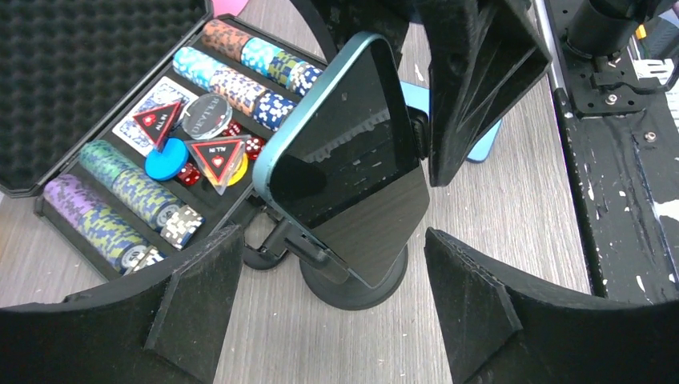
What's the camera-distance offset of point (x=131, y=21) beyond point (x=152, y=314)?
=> 355 millimeters
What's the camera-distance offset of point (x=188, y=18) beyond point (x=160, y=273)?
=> 367 millimeters
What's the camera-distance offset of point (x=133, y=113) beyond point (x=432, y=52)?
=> 268 millimeters
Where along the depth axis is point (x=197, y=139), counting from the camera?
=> 376 millimeters
